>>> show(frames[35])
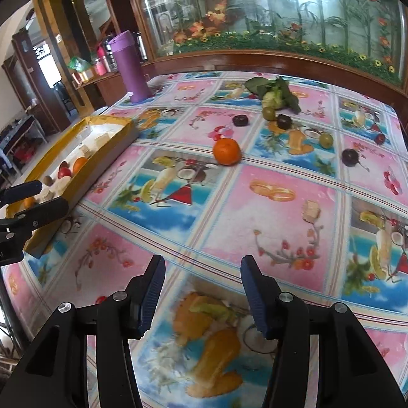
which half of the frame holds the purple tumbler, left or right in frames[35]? left
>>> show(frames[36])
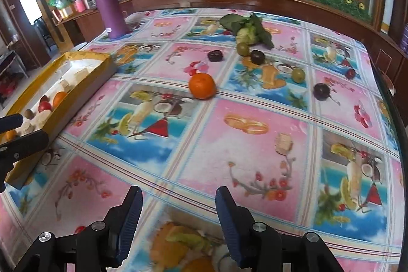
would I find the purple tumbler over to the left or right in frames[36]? left
